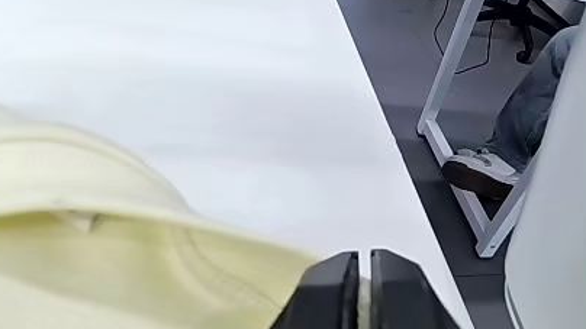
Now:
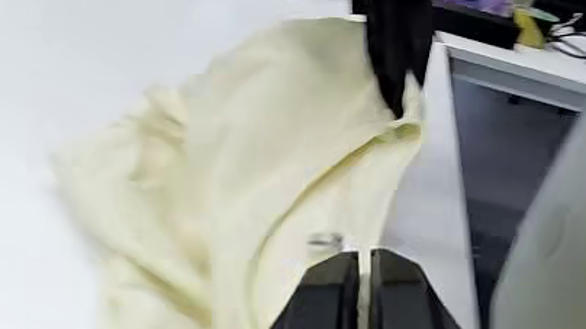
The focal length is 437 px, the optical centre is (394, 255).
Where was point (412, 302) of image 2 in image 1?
on the gripper
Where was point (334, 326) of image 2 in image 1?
on the gripper
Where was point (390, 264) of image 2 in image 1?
on the gripper
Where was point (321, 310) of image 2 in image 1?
on the gripper
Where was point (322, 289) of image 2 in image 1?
on the gripper
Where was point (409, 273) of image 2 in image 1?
on the gripper
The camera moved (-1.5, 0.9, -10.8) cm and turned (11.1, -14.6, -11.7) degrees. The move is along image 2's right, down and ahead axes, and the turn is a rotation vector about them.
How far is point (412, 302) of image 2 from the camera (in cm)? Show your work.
Match in image 1: it moves with the camera, so can't triangulate
Depth ≈ 7.3 cm
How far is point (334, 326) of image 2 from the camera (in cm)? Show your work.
Match in image 1: it moves with the camera, so can't triangulate
Depth ≈ 6.9 cm
